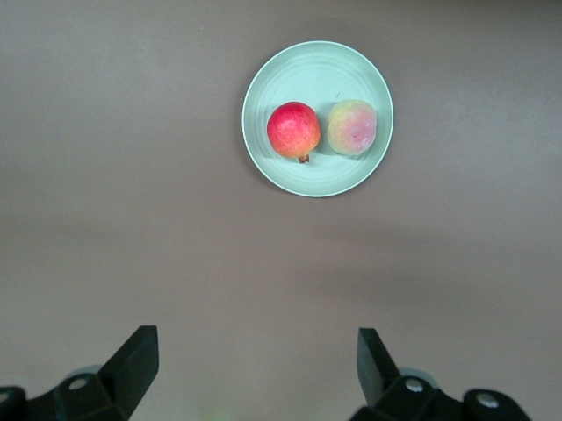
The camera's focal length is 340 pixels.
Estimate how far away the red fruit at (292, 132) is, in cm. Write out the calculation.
True size ≈ 7.3 cm
Edge pixels: (282, 154), (306, 105)
Apparent size = sqrt((306 - 282)^2 + (154 - 105)^2) = 55 px
Distance from the camera = focal length * true size / apparent size = 340 * 7.3 / 55 = 45.1 cm
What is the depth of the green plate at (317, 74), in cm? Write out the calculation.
True size ≈ 22.8 cm
Edge pixels: (317, 41), (317, 196)
Apparent size = 196 - 41 = 155 px
Distance from the camera = focal length * true size / apparent size = 340 * 22.8 / 155 = 50.0 cm
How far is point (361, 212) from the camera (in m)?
0.56
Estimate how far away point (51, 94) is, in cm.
51.5
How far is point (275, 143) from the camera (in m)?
0.47
